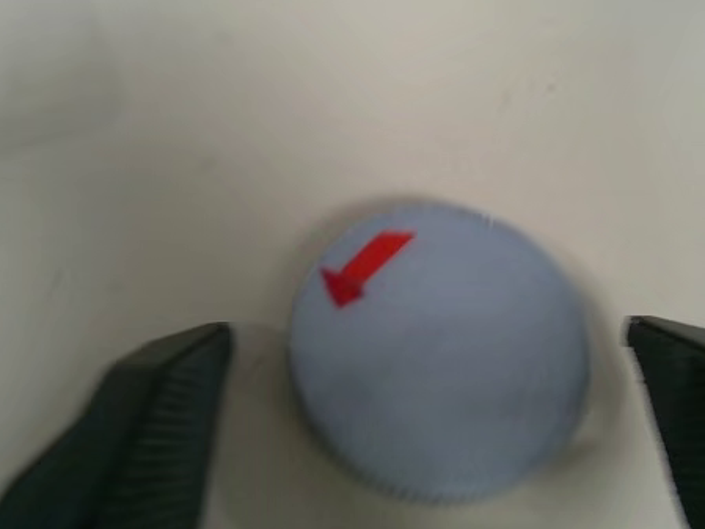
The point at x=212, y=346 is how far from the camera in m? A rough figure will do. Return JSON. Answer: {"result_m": 0.09}
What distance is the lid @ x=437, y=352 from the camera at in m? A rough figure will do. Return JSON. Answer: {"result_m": 0.09}
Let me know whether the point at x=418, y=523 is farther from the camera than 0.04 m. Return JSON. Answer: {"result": true}
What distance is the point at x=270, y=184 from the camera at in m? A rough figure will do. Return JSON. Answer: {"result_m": 0.12}
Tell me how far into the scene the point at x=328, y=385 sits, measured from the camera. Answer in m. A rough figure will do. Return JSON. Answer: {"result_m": 0.09}
